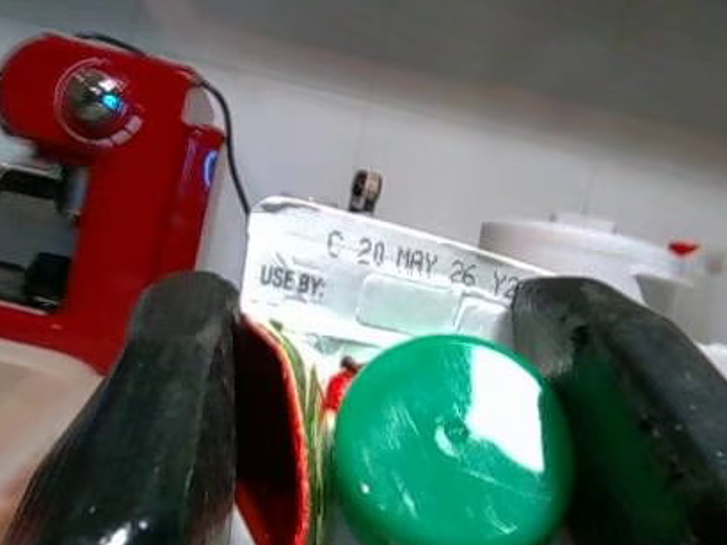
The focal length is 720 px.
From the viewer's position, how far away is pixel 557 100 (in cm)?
88.6

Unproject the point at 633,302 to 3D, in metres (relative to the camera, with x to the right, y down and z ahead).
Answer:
(0.030, 0.003, 0.082)

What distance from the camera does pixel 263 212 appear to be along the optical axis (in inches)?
4.17

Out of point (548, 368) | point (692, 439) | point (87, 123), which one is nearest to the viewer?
point (692, 439)

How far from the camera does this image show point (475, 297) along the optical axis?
11.0 cm

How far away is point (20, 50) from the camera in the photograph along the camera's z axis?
58.6cm

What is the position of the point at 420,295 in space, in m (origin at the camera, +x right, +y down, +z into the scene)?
(0.008, 0.003, 0.108)

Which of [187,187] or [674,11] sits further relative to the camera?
[674,11]

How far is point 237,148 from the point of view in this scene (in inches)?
32.83

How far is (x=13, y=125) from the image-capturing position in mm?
586

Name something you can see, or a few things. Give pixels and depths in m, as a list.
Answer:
- green-capped carton [438, 448]: 0.075 m

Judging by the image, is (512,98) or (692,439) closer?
(692,439)

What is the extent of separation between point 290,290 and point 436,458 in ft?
0.124

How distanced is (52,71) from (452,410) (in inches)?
23.61

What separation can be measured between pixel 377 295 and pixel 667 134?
90.2 centimetres

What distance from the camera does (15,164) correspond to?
2.063ft

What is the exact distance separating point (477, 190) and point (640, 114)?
231 mm

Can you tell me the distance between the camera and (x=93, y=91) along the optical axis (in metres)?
0.576
